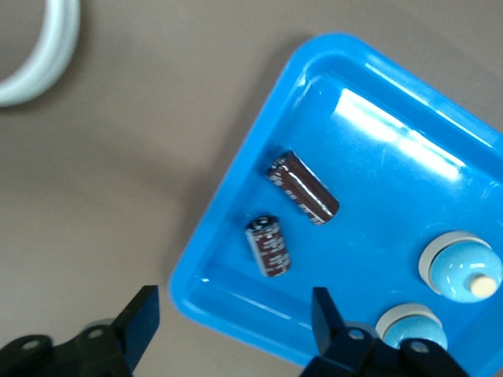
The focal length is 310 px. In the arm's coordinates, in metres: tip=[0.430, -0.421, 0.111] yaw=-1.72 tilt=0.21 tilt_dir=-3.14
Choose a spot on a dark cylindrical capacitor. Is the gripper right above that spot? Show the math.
Dark cylindrical capacitor: pixel (288, 173)
Spot straight below the gripper: (237, 223)
Offset right in the image ≈ 0.042 m
Offset up in the image ≈ 0.053 m
Image right, in the arm's axes = (cos(yaw), sin(yaw)) = (cos(-1.72), sin(-1.72)) = (-0.149, -0.989)
Image up, in the arm's axes = (-sin(yaw), cos(yaw)) = (0.989, -0.149)
Move = offset right * image right + offset up * image up = 0.042 * (-0.149, -0.989) + 0.053 * (0.989, -0.149) = (0.046, -0.049) m
Goal = tip + move = (0.430, -0.421) + (0.046, -0.049) = (0.476, -0.470) m
Distance to move = sqrt(0.046^2 + (-0.049)^2) = 0.067 m
Lined up (within 0.02 m)? 0.067 >= 0.02, so no
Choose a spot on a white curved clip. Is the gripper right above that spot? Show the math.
White curved clip: pixel (42, 68)
Spot straight below the gripper: (237, 223)
Offset right in the image ≈ -0.132 m
Offset up in the image ≈ 0.132 m
Image right, in the arm's axes = (cos(yaw), sin(yaw)) = (cos(-1.72), sin(-1.72)) = (-0.149, -0.989)
Image up, in the arm's axes = (-sin(yaw), cos(yaw)) = (0.989, -0.149)
Move = offset right * image right + offset up * image up = -0.132 * (-0.149, -0.989) + 0.132 * (0.989, -0.149) = (0.150, 0.111) m
Goal = tip + move = (0.430, -0.421) + (0.150, 0.111) = (0.580, -0.310) m
Distance to move = sqrt(0.150^2 + 0.111^2) = 0.187 m
Lined up (within 0.02 m)? 0.187 >= 0.02, so no
